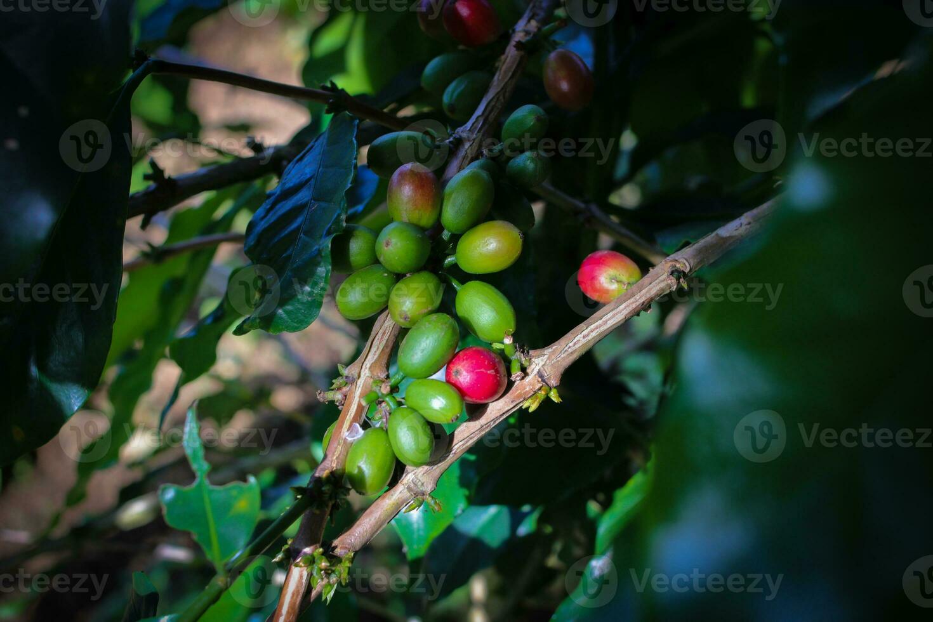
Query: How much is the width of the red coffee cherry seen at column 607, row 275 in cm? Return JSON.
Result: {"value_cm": 1.1}
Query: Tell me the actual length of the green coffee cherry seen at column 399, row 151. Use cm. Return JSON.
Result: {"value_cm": 1.6}
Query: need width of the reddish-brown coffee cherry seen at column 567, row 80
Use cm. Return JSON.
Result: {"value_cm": 1.2}
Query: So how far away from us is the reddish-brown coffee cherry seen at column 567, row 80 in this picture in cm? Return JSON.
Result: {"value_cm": 20.7}
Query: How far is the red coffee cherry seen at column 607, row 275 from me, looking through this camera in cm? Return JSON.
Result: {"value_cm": 17.9}
